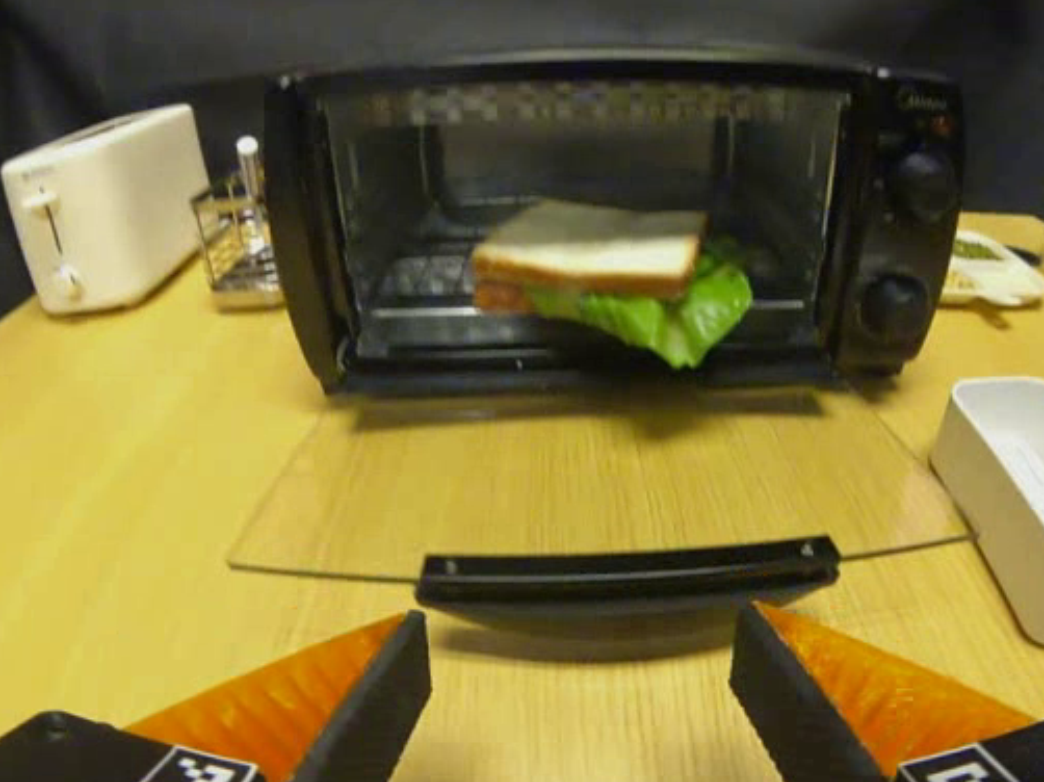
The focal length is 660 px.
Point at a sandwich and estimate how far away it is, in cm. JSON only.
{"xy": [620, 271], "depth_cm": 30.0}
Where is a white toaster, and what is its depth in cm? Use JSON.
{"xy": [102, 188], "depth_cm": 38.2}
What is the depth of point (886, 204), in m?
0.28
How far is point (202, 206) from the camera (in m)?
0.40
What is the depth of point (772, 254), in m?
0.37
